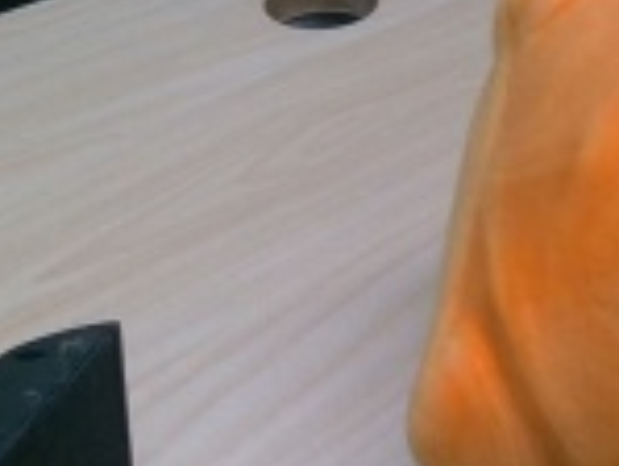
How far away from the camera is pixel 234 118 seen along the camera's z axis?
1.124ft

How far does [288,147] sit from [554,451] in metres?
0.207

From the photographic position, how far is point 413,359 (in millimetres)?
245

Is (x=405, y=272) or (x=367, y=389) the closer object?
(x=367, y=389)

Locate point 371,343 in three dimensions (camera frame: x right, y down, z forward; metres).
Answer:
(0.018, 0.031, 0.251)

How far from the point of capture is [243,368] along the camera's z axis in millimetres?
248

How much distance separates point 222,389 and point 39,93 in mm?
174

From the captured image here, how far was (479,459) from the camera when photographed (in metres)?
0.137

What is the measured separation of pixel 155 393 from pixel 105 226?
0.076 meters

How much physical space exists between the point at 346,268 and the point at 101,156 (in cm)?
10.7

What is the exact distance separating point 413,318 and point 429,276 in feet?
0.059

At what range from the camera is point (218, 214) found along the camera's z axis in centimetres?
30.1

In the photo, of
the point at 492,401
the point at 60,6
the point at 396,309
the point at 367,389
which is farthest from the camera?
the point at 60,6

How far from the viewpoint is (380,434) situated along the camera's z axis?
0.226 metres

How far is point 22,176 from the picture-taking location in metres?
0.325

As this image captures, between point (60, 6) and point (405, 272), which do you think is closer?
point (405, 272)

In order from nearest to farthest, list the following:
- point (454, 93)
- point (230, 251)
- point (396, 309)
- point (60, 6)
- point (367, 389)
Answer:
point (367, 389)
point (396, 309)
point (230, 251)
point (454, 93)
point (60, 6)

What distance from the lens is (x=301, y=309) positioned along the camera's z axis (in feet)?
0.862

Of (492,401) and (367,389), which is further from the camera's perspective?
(367,389)

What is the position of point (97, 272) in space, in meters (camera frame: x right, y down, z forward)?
(-0.064, 0.013, 0.283)

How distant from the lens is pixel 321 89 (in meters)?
0.353

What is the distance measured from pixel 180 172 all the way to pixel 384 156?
0.070m

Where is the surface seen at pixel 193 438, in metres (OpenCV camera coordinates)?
(-0.029, 0.053, 0.231)
